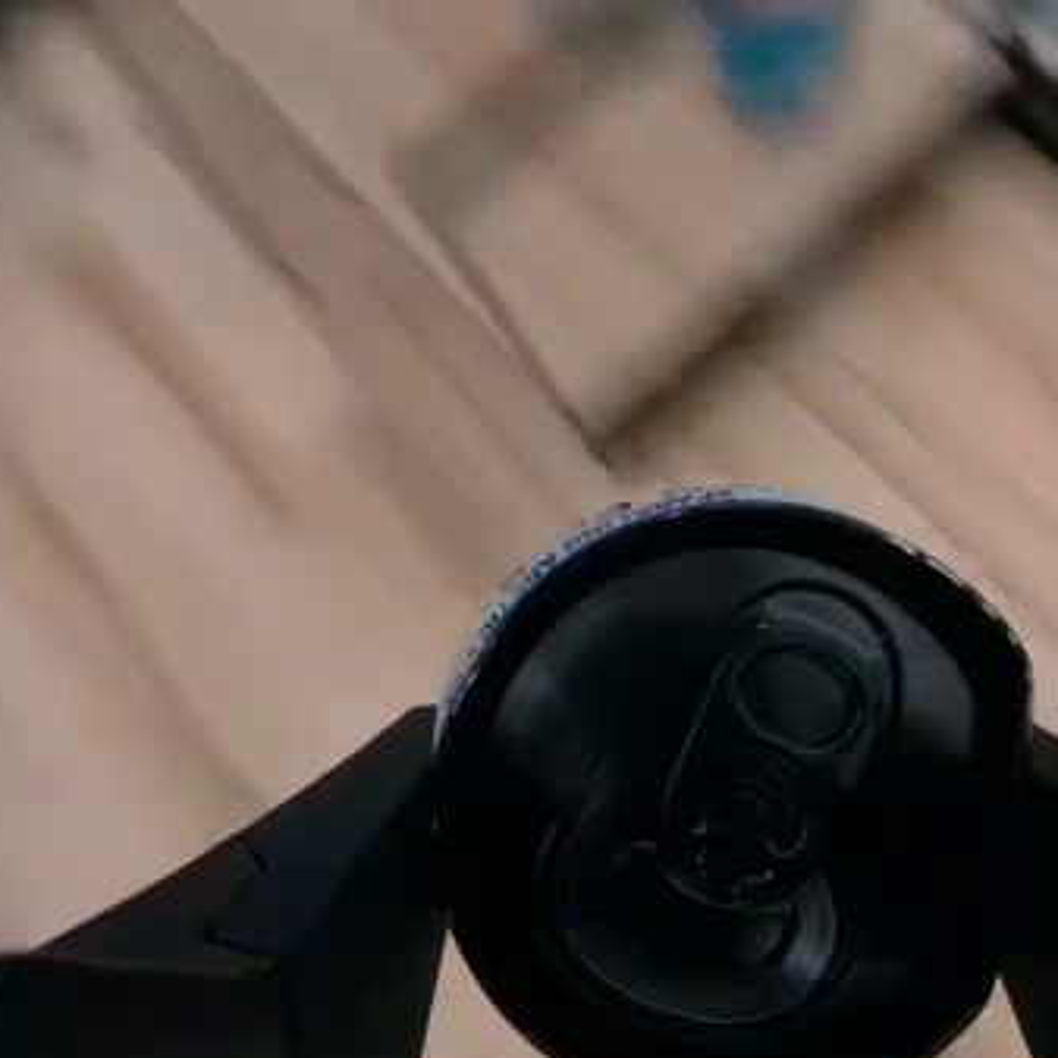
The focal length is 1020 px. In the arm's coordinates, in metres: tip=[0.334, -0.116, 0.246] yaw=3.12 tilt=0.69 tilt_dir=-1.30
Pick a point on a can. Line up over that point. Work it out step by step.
Can: at (733, 798)
Going straight down, the gripper lands at: (719, 743)
Offset right in the image ≈ 0.004 m
Offset up in the image ≈ -0.008 m
Image right, in the arm's axes = (cos(yaw), sin(yaw)) = (cos(3.12), sin(3.12)) = (-1.000, 0.022)
Image up, in the arm's axes = (-sin(yaw), cos(yaw)) = (-0.022, -1.000)
Move = offset right × image right + offset up × image up = 0.004 × (-1.000, 0.022) + (-0.008) × (-0.022, -1.000) = (-0.004, 0.008) m
New position = tip + move = (0.334, -0.116) + (-0.004, 0.008) = (0.330, -0.108) m
Distance to move = √((-0.004)² + 0.008²) = 0.009 m
Lined up before moving (within 0.02 m)? 0.009 < 0.02, so yes
